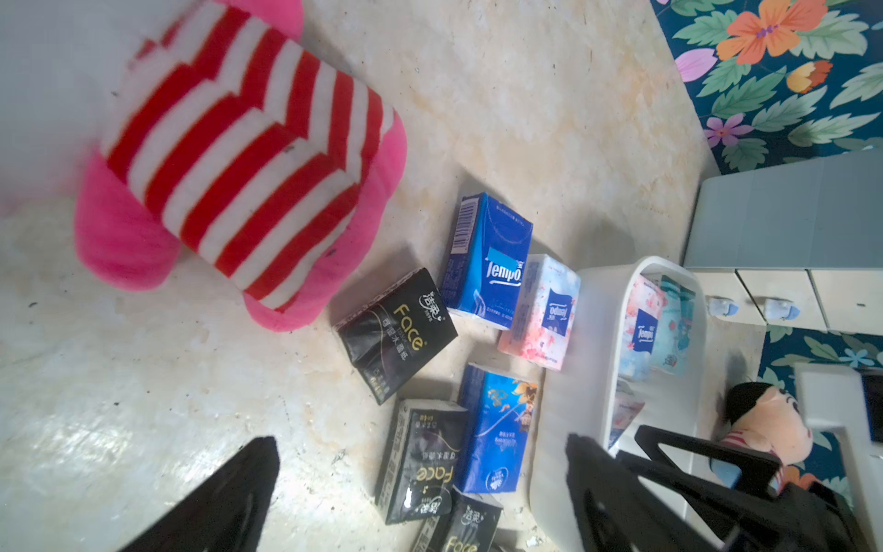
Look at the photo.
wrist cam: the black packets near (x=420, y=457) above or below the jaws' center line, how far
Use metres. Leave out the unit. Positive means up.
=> -0.082
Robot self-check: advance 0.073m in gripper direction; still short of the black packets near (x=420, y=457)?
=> no
